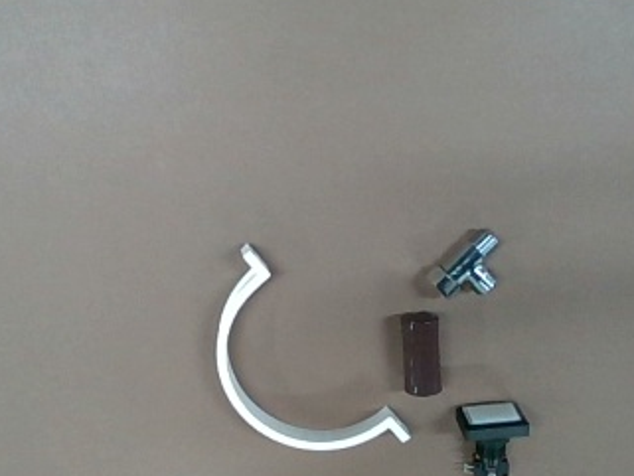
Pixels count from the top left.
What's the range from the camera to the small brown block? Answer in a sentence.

The estimated depth of the small brown block from the camera is 59.5 cm.

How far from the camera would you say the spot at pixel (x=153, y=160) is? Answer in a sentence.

The spot at pixel (x=153, y=160) sits 57.8 cm from the camera.

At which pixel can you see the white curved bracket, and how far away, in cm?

(x=237, y=396), 59.4 cm

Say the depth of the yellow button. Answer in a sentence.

This image doesn't seem to have a yellow button in it.

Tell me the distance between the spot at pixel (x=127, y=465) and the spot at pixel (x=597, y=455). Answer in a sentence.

The real-world distance between the spot at pixel (x=127, y=465) and the spot at pixel (x=597, y=455) is approximately 39.1 cm.

